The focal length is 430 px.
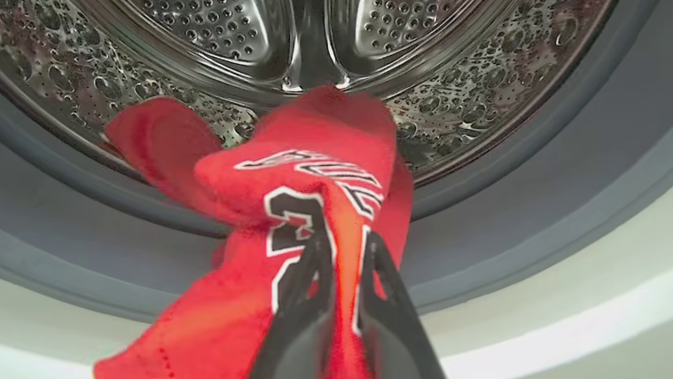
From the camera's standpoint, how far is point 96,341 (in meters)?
0.197

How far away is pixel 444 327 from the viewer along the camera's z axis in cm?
21.4

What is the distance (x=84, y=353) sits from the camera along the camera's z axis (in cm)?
20.3

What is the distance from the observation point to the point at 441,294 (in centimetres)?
19.0

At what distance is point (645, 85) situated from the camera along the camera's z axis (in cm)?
13.6

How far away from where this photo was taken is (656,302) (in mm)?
186
